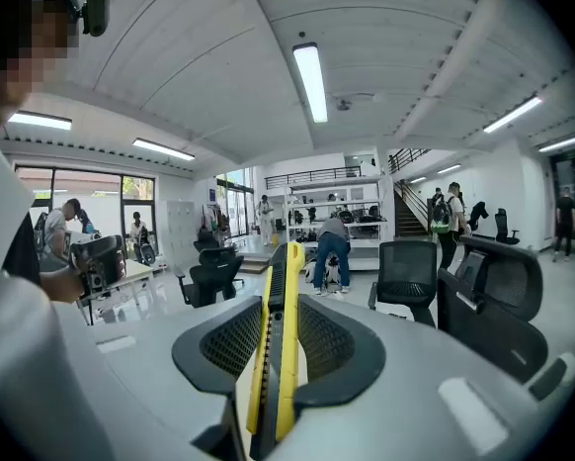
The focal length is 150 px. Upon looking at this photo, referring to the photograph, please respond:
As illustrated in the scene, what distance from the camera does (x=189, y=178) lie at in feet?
13.302

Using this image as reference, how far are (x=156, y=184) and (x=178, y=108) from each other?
2721 millimetres

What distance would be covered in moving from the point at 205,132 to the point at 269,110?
1238 mm

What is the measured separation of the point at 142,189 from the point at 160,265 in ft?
6.824

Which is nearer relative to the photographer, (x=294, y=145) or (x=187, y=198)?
(x=294, y=145)

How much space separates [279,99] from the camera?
164.2 cm

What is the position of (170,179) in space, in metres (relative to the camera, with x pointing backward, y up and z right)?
(-3.434, 1.441, -3.358)

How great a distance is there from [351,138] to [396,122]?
1027mm

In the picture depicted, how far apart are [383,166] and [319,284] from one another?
2501mm

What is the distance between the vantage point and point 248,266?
11.234ft

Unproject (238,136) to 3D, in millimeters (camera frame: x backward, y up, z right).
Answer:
(-2503, 1842, -944)

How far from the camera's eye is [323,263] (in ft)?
7.263

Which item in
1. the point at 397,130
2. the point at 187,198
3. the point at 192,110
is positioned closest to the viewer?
the point at 192,110

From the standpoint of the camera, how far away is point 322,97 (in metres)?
1.254

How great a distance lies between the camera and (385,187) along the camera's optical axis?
8.603ft

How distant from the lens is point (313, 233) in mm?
3201

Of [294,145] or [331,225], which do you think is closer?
[331,225]

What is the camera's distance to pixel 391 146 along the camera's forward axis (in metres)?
2.635

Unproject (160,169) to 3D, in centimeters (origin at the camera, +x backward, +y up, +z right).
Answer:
(-304.4, 161.3, -340.9)

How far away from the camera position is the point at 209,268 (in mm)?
1142

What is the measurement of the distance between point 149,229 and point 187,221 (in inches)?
43.12

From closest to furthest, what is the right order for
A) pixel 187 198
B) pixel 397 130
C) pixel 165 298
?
pixel 165 298, pixel 397 130, pixel 187 198

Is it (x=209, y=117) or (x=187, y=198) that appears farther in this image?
(x=187, y=198)
